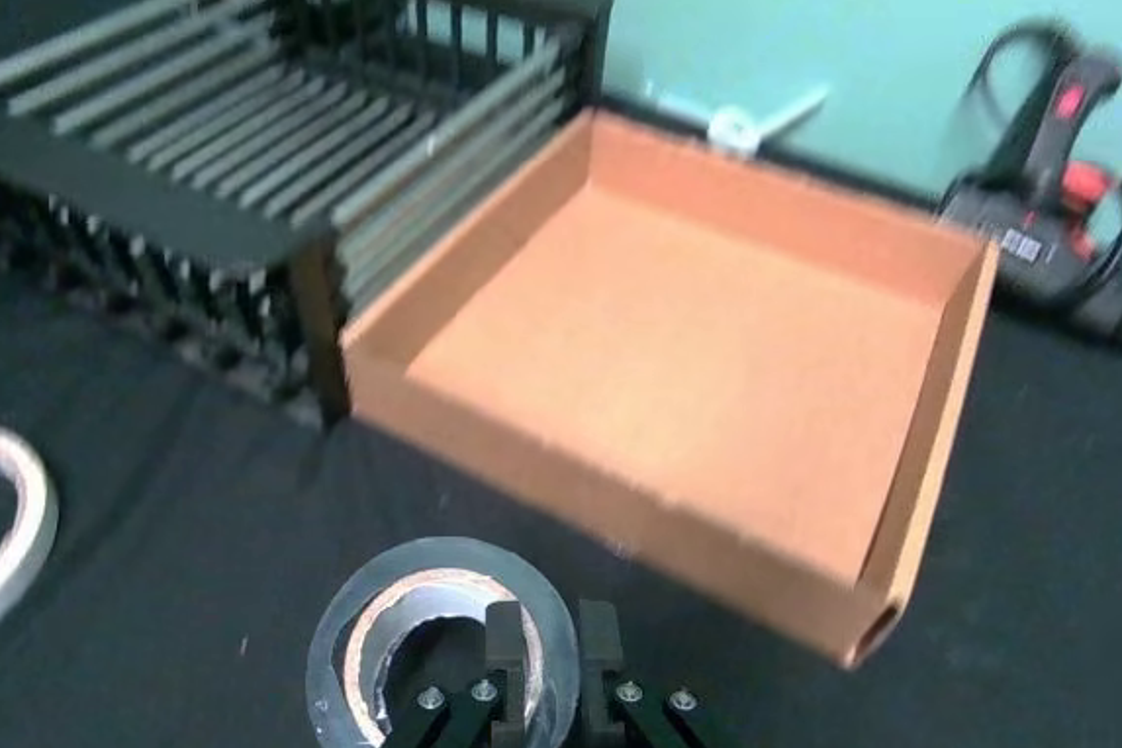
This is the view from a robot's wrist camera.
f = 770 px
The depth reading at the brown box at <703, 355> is 13.0 inches.
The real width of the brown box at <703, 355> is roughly 8.0 inches.
